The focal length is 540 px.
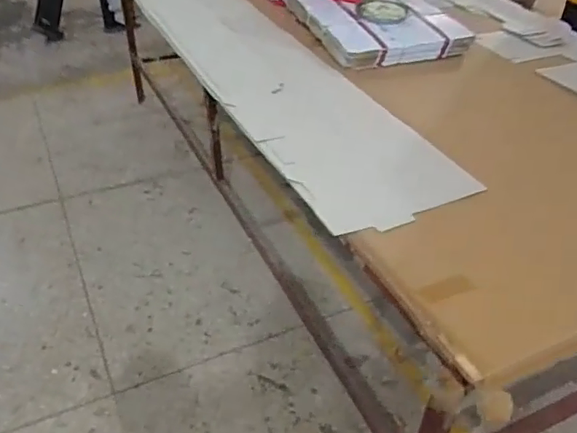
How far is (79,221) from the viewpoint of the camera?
2.023m

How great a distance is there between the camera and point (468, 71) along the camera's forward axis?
1559 mm

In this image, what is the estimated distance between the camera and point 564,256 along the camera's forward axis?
121.9 centimetres

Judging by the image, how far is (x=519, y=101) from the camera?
4.734ft

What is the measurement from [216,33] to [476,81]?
2.858 feet

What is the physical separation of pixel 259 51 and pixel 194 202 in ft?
2.269

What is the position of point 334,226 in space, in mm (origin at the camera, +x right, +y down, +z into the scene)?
(85, 19, 1010)

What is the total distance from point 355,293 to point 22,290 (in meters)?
1.091

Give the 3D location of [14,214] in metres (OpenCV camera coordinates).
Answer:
(-1.037, -0.006, 2.062)

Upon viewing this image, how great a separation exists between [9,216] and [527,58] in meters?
1.906

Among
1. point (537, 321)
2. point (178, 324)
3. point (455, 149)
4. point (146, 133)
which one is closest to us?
point (537, 321)

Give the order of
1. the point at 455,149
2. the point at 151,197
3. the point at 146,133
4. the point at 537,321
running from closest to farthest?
the point at 537,321 < the point at 455,149 < the point at 151,197 < the point at 146,133

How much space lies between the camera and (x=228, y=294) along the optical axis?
5.929 feet

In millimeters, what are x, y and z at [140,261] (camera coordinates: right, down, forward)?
(-517, 158, 1896)

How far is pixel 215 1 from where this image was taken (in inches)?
78.21

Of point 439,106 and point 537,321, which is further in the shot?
point 439,106

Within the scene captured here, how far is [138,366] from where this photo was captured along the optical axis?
5.158ft

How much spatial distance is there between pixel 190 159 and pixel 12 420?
1.334 metres

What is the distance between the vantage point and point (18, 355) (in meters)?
1.571

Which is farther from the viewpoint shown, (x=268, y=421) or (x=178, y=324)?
(x=178, y=324)

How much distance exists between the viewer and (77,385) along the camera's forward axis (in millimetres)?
1507

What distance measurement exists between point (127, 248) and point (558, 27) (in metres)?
1.678

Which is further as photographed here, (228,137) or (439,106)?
(228,137)
